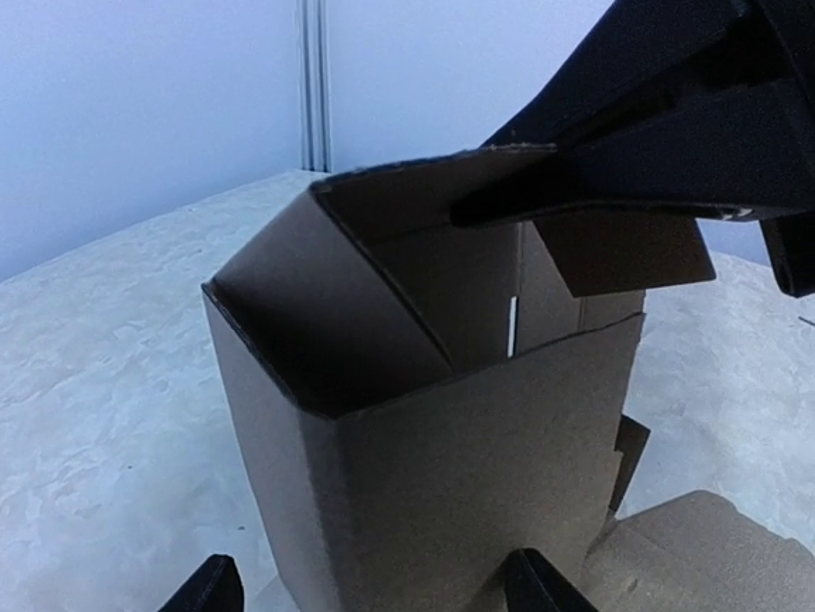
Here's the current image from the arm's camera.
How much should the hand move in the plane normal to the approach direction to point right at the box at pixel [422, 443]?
That's 0.7cm to the right and 4.2cm up.
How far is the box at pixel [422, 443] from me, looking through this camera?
It's roughly 6.9cm from the lens.
